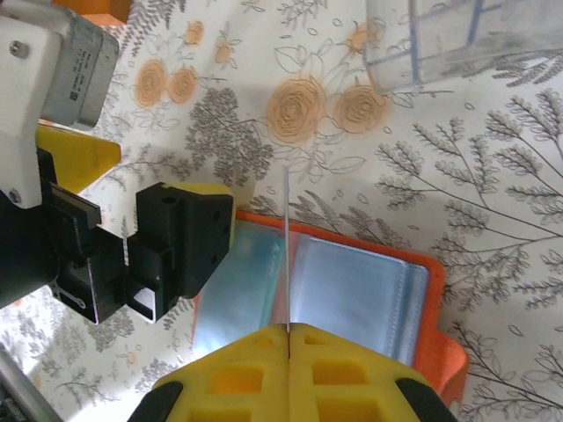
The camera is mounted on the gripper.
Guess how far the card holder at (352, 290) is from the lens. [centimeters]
16.9 cm
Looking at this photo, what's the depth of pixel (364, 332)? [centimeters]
16.5 cm
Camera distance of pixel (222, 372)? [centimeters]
7.0 cm
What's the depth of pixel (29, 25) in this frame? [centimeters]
11.7 cm
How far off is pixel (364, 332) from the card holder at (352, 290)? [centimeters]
2.1 cm
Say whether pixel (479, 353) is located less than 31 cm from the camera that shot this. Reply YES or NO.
YES
